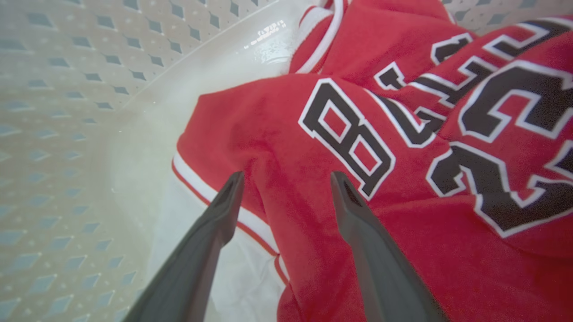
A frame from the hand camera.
depth from camera for point (55, 177)
(Unit: centimeters) No need to be exact. Answer: 12
Find the distance between point (54, 187) and the camera. (Unit: centimeters) No need to be exact. Answer: 11
What's the range from the camera to point (72, 260)? (Unit: centimeters) No need to be exact. Answer: 11
